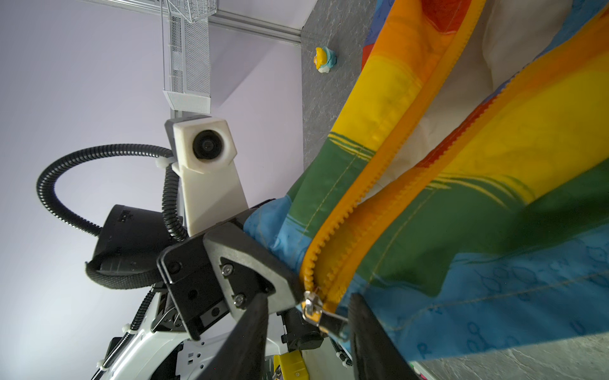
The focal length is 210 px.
Q: Compared with the spot at 244,308, is the spot at 55,77 farther from the camera?
(A) Yes
(B) No
A: (A)
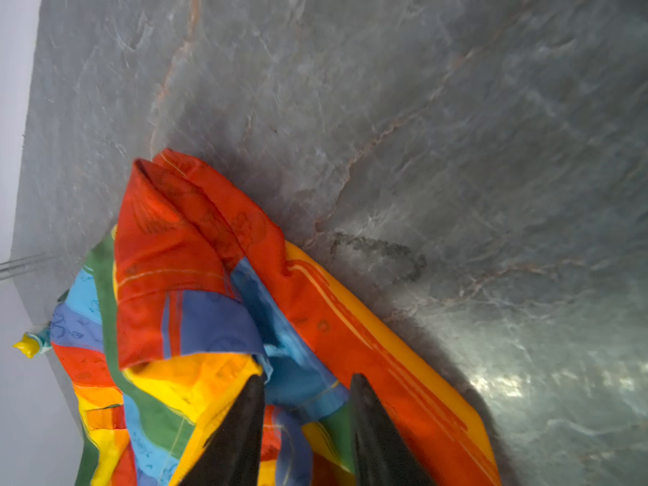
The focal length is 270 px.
Q: Compared with the spot at 623,130, is the spot at 147,76 farther from the camera?
(A) No
(B) Yes
A: (B)
